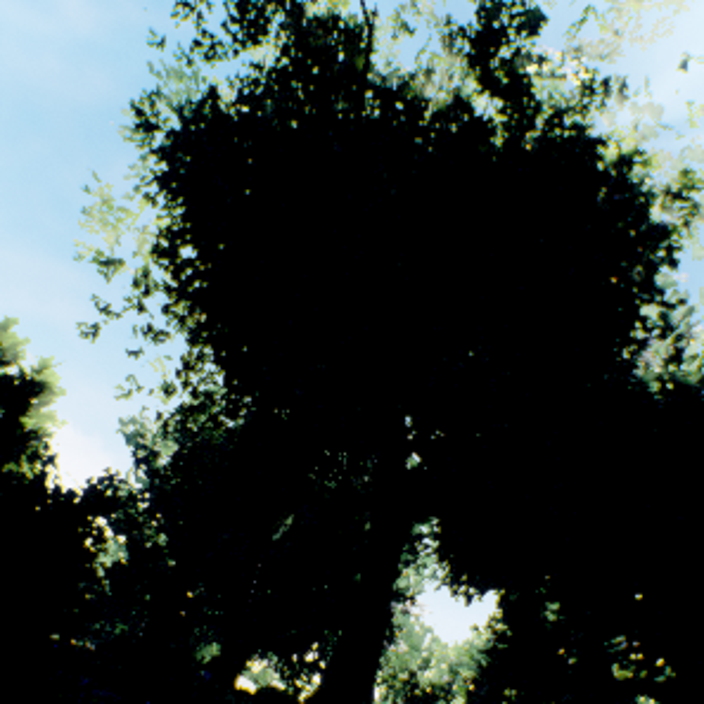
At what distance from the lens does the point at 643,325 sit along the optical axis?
84.0ft

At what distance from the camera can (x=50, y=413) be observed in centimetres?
5476

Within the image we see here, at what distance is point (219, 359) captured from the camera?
38.3m

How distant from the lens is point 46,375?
53.0m

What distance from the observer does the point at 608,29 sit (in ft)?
63.7
